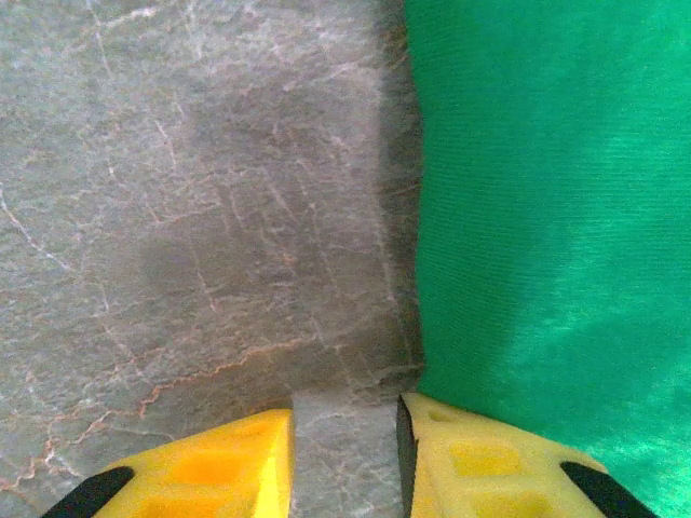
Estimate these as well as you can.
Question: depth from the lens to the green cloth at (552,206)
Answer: roughly 7.2 cm

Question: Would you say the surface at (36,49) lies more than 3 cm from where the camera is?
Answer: yes

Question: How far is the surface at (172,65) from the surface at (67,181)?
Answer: roughly 2.8 cm

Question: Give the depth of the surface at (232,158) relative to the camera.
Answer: roughly 7.9 cm

